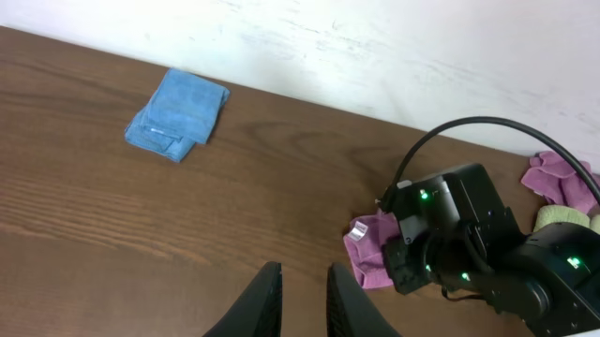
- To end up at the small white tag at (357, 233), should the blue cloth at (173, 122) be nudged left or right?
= right
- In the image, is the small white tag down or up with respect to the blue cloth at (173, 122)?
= down
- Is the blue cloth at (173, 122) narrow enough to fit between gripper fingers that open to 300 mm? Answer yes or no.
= yes
